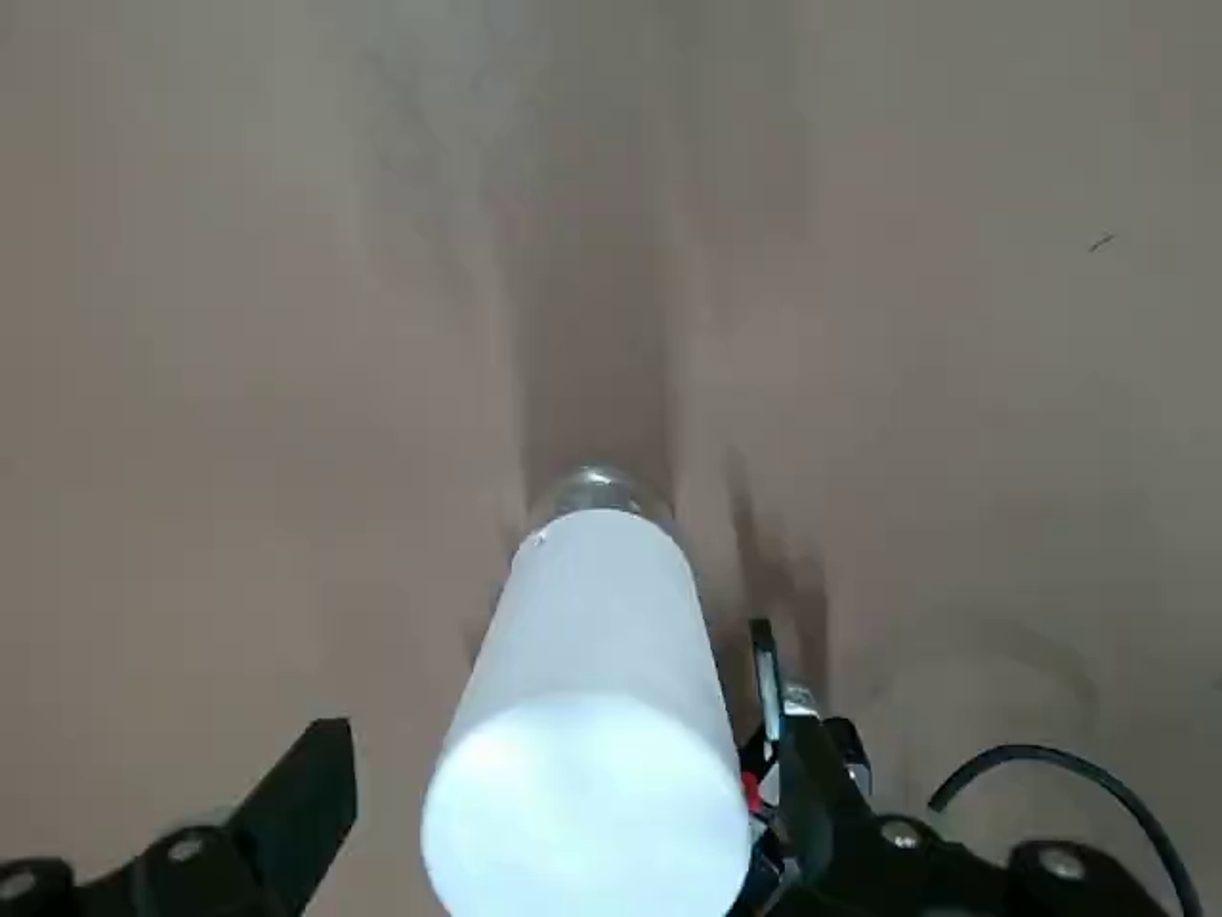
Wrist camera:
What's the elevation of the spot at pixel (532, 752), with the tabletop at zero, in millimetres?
183
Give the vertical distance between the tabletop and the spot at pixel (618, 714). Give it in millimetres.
180
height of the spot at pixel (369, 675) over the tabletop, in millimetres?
0
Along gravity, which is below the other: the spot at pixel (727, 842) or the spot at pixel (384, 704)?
spot at pixel (384, 704)
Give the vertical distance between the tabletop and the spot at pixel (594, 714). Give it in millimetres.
181
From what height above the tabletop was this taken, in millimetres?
293
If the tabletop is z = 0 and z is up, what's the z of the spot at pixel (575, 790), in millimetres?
183
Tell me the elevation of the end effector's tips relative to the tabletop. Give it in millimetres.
154
